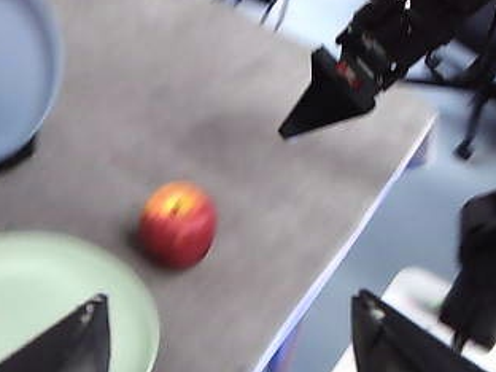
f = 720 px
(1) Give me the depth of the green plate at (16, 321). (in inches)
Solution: about 22.9 in
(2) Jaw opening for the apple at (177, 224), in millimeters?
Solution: about 72 mm
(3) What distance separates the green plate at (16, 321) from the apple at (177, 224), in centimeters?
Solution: about 15.7 cm
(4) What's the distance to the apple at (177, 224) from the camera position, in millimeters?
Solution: about 645 mm
